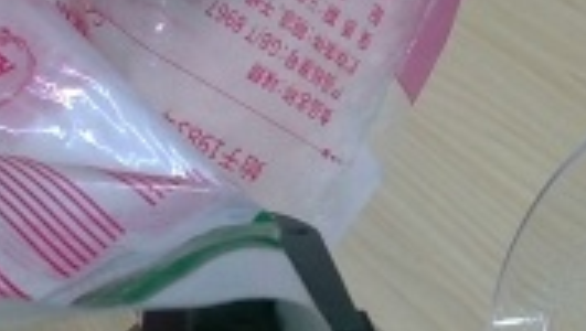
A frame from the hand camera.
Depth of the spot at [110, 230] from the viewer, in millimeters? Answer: The depth is 91 mm.
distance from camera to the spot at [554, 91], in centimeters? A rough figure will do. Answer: Depth: 41 cm.
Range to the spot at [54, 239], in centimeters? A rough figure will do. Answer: Roughly 9 cm from the viewpoint.
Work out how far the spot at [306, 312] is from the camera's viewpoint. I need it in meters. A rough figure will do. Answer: Somewhere near 0.09 m.
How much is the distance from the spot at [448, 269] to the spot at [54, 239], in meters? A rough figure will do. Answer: Approximately 0.25 m.
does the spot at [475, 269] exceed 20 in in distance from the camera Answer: No
